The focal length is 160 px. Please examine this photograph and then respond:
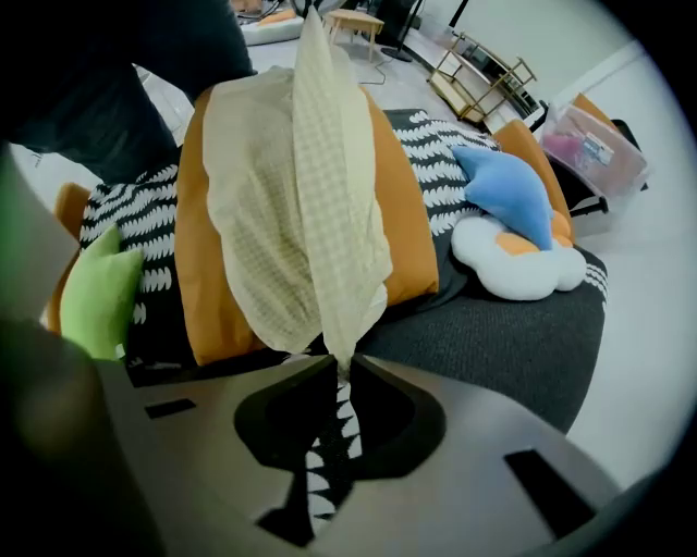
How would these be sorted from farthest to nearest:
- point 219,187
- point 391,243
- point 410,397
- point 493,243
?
1. point 493,243
2. point 391,243
3. point 219,187
4. point 410,397

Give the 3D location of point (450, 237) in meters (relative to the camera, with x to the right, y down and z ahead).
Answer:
(0.226, -0.080, 0.324)

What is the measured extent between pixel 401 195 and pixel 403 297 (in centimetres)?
15.2

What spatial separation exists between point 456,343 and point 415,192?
8.66 inches

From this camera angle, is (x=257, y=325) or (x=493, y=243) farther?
(x=493, y=243)

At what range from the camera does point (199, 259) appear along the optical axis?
5.56 inches

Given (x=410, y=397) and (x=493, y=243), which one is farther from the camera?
(x=493, y=243)

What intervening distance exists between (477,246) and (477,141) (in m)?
0.513

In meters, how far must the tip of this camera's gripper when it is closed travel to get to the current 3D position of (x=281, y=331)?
0.078

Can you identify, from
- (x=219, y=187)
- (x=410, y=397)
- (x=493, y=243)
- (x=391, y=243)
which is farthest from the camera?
(x=493, y=243)

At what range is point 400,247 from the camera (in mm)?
224

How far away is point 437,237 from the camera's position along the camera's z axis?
32.5cm

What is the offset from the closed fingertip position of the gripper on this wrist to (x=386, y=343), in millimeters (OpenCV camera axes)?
(60, 42, 106)

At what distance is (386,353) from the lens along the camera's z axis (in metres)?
0.191

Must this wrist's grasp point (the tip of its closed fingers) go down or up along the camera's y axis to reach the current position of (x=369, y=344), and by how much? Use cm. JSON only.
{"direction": "down", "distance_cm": 4.5}

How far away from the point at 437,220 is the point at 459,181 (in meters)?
0.164

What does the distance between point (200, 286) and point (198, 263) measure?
2.5 cm

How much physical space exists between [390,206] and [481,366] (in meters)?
0.222

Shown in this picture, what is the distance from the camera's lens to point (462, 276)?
31.2 cm

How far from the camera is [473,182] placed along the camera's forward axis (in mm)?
275

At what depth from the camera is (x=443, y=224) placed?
0.328 metres

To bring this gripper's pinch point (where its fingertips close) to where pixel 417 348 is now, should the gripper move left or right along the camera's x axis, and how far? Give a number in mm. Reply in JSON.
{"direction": "right", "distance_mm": 94}

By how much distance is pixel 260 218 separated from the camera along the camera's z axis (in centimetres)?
14.5

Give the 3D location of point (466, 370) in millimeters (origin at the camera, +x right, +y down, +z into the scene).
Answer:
(122, 99, 133)

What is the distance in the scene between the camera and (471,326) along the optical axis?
193 mm

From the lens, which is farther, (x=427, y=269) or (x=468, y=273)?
(x=468, y=273)

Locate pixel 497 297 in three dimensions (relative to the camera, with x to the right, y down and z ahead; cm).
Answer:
(27.3, 4.3, 23.8)
